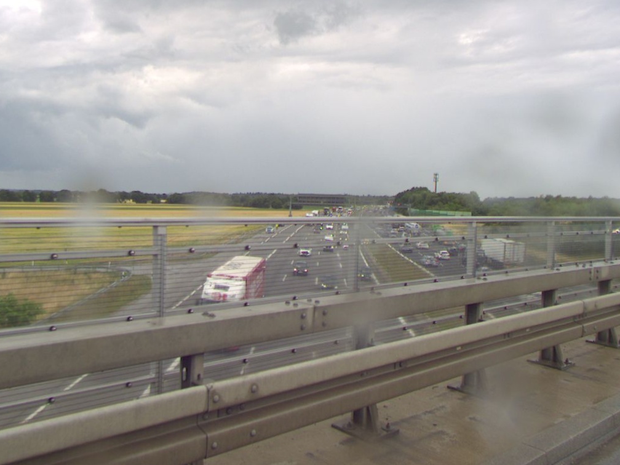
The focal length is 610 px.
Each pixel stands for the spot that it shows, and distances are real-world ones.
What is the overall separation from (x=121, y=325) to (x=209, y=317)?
8220 mm

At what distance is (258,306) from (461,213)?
4295 centimetres

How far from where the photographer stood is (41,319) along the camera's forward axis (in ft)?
131

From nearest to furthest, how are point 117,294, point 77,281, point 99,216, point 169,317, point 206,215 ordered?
point 99,216, point 206,215, point 169,317, point 117,294, point 77,281

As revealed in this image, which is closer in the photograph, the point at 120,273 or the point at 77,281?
the point at 77,281

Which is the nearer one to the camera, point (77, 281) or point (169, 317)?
point (169, 317)

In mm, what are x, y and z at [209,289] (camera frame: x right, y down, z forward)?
(-6048, 3280, 36212)

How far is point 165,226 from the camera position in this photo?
393 centimetres

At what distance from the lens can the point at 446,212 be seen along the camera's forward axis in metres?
6.51

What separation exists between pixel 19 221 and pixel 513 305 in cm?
582

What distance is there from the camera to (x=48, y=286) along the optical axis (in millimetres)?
59251

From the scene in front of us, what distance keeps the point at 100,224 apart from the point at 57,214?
270 millimetres

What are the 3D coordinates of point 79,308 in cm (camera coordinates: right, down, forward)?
(-1822, 581, 4676)

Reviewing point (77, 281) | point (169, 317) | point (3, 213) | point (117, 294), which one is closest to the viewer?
point (3, 213)

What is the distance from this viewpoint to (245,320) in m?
39.1

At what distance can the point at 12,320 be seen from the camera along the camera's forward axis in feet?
125

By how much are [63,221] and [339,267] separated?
238 centimetres

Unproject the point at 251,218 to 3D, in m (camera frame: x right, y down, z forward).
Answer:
(-0.43, -0.10, 4.45)

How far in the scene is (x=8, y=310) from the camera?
127ft

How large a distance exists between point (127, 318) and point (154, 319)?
2038 mm

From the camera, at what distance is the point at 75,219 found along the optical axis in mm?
3421

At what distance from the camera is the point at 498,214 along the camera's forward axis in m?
7.03

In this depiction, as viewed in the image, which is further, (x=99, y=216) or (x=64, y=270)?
(x=64, y=270)
